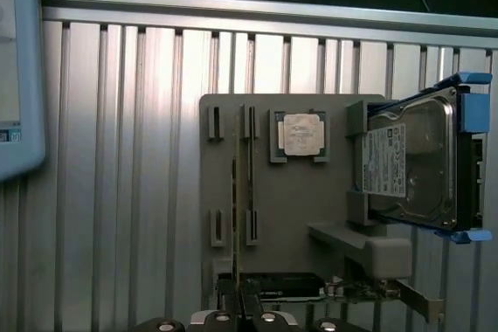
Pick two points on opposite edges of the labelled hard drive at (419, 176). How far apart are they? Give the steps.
Real size ≈ 10.1 cm
Opposite edges: (413, 99), (423, 225)
Size in the image = sqrt((423 - 413)^2 + (225 - 99)^2) = 126 px
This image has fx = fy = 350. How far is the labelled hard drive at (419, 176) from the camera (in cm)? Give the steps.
Distance from the camera = focal length * real size / size in the image = 350 * 10.1 / 126 = 28.1 cm
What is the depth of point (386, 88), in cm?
38.8
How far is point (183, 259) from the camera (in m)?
0.373
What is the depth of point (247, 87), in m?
0.377
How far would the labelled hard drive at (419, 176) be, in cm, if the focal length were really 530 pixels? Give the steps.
Distance from the camera = focal length * real size / size in the image = 530 * 10.1 / 126 = 42.5 cm
